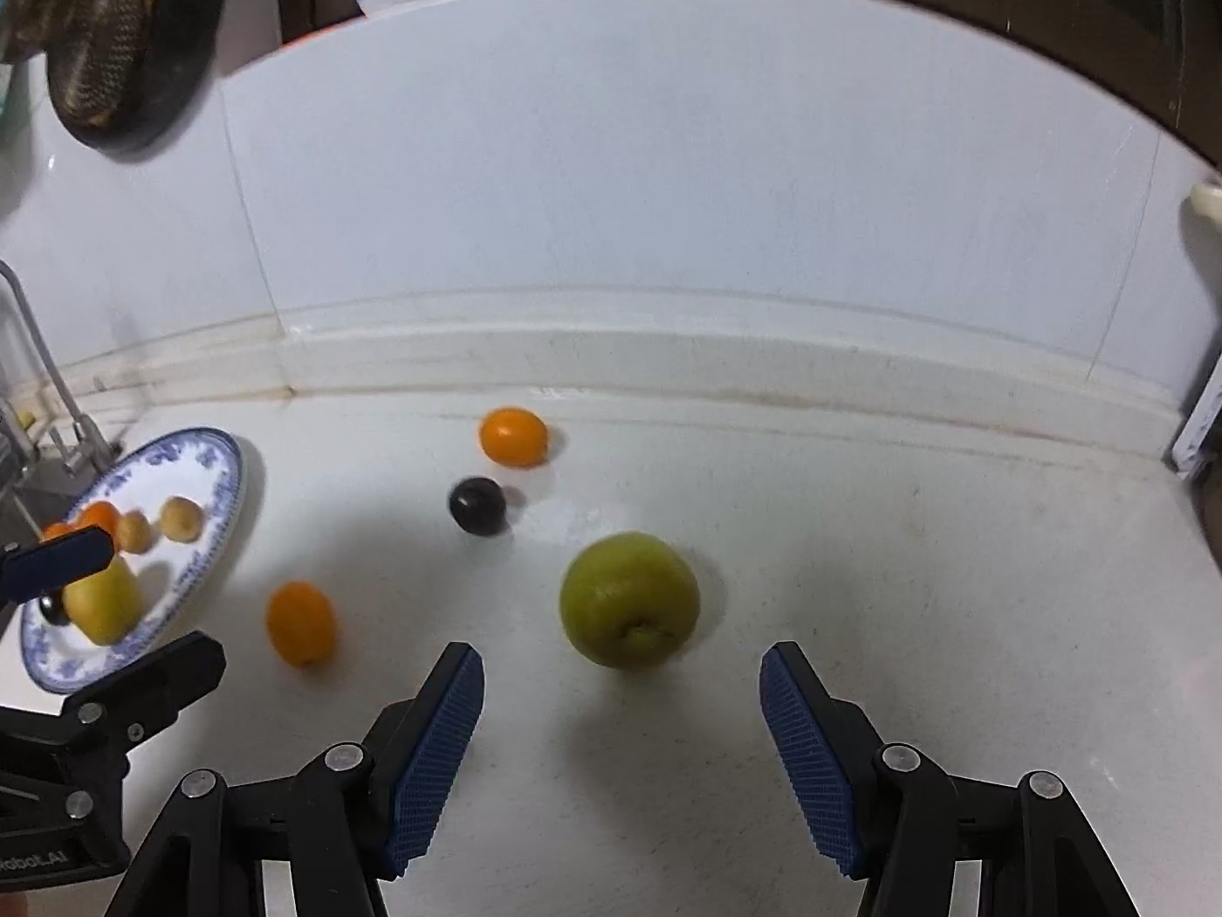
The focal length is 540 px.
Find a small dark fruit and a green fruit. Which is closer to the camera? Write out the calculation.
Small dark fruit: pixel (475, 501), depth ≈ 23.1 cm
Green fruit: pixel (630, 596), depth ≈ 16.9 cm
Compare the depths: 16.9 < 23.1
Answer: green fruit
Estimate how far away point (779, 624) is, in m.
0.208
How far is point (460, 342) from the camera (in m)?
0.307
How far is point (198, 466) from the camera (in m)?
0.279
